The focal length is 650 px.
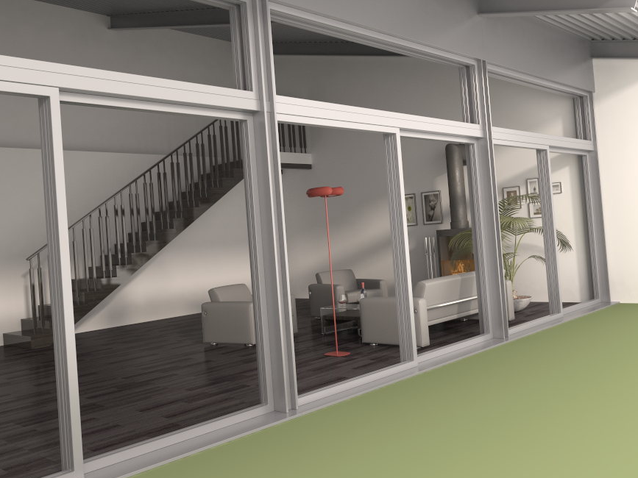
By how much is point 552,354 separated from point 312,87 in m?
8.60

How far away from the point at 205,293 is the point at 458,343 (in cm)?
691

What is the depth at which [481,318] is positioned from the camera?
7.27 metres

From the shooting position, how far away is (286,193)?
14010 mm

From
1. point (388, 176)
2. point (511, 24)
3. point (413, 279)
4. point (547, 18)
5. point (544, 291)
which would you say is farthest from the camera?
point (413, 279)

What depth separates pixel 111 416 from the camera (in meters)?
5.09

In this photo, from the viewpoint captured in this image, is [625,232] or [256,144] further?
[625,232]

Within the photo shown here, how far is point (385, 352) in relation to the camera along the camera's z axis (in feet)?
22.7

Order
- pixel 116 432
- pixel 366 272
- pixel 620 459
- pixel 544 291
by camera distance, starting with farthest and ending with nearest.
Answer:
pixel 366 272
pixel 544 291
pixel 116 432
pixel 620 459

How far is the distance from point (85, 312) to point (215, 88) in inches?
250

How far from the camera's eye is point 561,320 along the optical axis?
808cm

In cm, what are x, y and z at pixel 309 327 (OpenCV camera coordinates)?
(-14, 125, 927)

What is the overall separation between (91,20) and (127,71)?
1.13 m

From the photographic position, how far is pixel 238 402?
5.23 meters

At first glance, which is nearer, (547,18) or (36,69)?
(36,69)

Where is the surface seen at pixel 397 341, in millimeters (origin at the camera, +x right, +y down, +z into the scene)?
(846, 1112, 7106)

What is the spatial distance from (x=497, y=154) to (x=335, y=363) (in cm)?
555

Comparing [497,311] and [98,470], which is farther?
[497,311]

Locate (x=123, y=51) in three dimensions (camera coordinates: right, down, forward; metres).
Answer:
(-3.83, -3.66, 12.65)

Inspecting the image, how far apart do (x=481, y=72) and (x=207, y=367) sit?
4322mm

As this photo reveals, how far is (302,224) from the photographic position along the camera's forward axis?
13.7 metres

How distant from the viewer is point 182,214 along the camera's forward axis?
36.8 ft

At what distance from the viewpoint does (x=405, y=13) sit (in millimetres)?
6070
